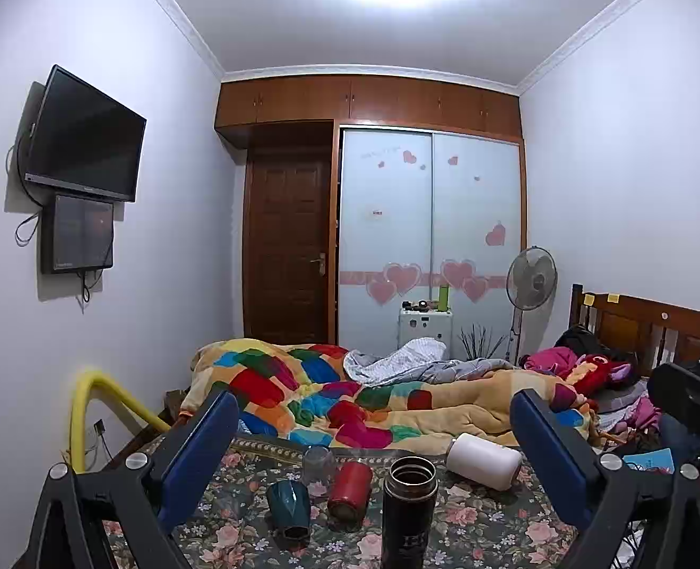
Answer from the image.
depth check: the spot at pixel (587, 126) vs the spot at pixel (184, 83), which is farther The spot at pixel (184, 83).
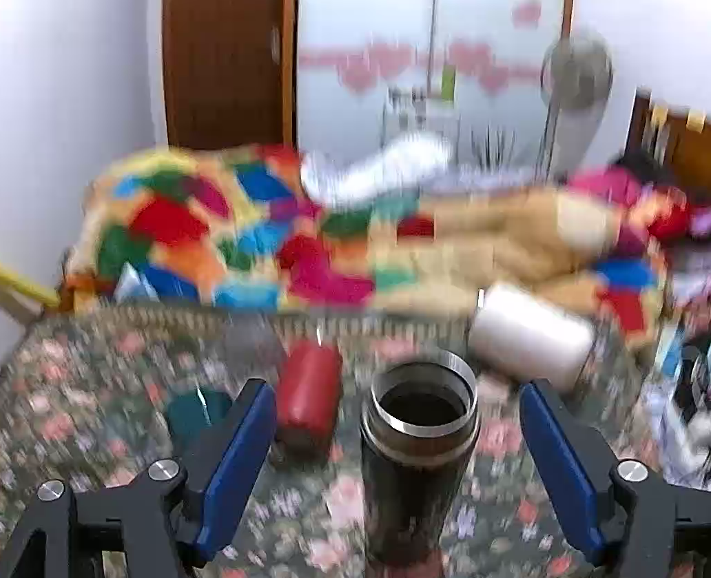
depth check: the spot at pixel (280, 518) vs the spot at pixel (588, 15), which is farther The spot at pixel (588, 15).
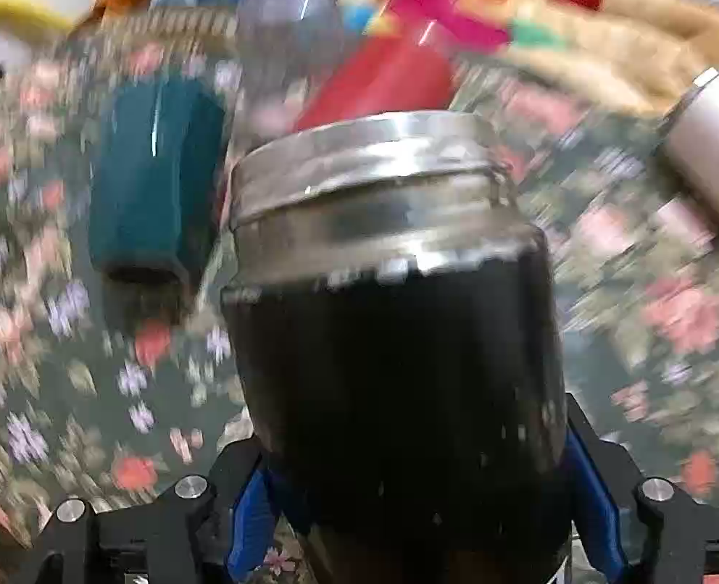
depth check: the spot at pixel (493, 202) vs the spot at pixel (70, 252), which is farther The spot at pixel (70, 252).
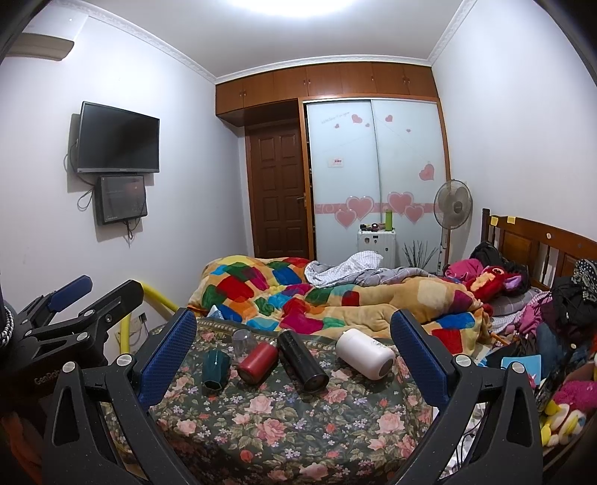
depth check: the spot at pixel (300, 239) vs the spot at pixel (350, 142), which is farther The spot at pixel (300, 239).
